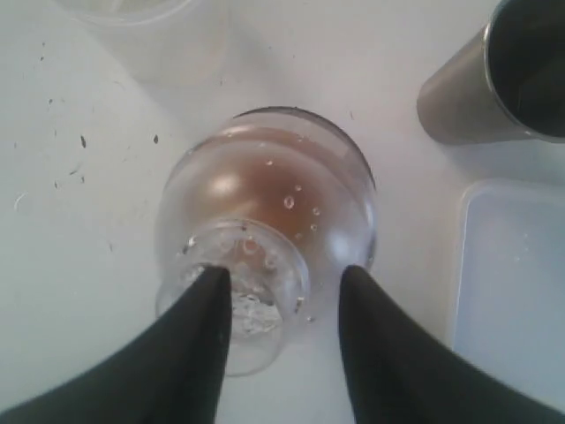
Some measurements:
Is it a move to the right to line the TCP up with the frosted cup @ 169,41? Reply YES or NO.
NO
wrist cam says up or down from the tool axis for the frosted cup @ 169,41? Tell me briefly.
Direction: up.
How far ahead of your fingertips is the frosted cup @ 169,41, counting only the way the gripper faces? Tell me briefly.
I'd say 0.164 m.
